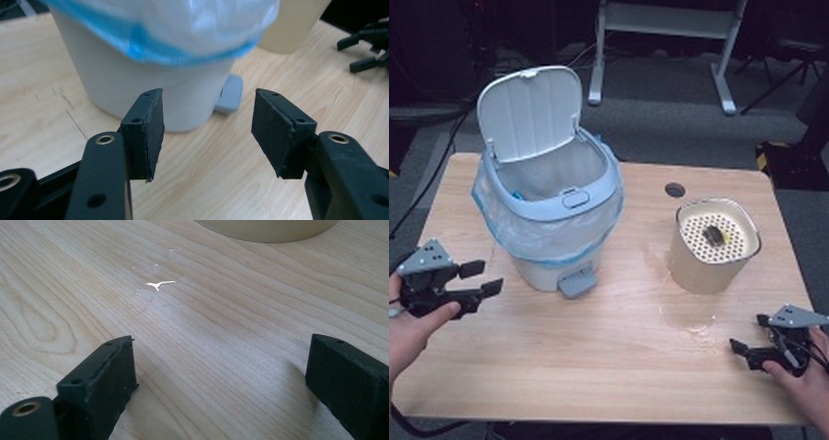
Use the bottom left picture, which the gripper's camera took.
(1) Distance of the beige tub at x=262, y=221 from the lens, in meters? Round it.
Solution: About 0.13m
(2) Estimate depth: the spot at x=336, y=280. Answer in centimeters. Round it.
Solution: About 13cm
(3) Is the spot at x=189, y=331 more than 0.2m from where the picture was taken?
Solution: No
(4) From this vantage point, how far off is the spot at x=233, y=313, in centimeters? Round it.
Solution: About 12cm
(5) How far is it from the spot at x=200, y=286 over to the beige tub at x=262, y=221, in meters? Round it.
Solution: About 0.06m
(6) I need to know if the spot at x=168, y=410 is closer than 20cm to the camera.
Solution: Yes
